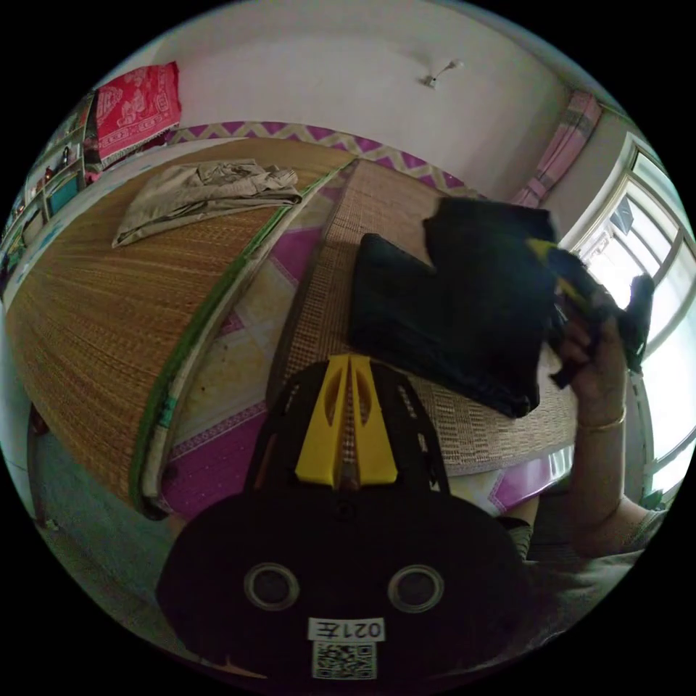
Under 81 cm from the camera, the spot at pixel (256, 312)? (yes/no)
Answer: yes
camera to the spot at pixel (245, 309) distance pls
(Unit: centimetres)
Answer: 32.3 cm
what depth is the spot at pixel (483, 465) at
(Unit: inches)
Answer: 11.9 in
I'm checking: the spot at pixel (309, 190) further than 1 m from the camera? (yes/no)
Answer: no
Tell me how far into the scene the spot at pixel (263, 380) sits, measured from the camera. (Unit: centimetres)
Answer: 28.0 cm
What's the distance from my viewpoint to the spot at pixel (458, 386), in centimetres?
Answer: 35.1 cm
